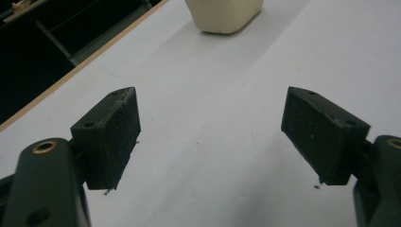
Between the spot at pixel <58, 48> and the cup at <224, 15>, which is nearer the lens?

The cup at <224, 15>.

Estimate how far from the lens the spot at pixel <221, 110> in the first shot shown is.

Approximately 19.1 cm.

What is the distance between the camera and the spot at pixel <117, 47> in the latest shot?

Approximately 39.4 cm.

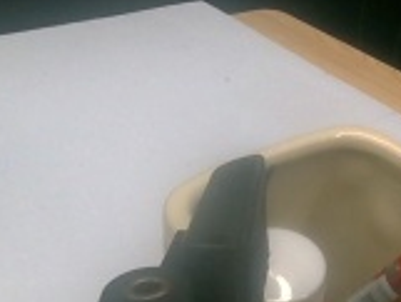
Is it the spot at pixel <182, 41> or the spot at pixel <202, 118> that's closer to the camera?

The spot at pixel <202, 118>.

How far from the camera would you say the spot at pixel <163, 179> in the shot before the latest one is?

Approximately 16.5 cm.

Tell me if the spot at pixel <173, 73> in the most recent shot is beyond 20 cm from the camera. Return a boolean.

True

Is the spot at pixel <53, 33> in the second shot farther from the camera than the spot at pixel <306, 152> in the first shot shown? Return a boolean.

True

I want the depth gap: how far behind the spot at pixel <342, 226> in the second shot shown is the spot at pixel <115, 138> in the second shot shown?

Approximately 18.8 cm.

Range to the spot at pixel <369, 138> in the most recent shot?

Approximately 16.7 cm.

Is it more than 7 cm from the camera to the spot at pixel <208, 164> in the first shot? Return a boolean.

True

